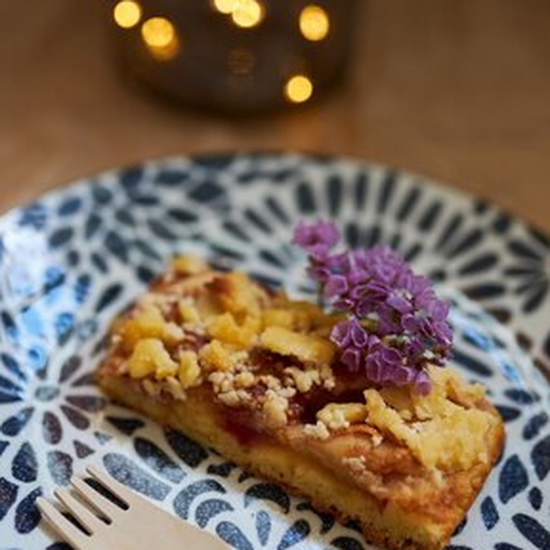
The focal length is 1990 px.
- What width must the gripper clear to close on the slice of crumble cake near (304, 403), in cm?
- 4.3 cm
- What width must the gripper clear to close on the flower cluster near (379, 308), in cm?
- 2.7 cm
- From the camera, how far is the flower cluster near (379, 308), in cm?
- 49.5 cm
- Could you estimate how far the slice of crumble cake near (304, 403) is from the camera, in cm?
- 48.8 cm
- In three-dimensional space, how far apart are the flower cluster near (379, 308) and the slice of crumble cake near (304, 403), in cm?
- 3.0 cm
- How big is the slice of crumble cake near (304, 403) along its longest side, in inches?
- 3.8 in
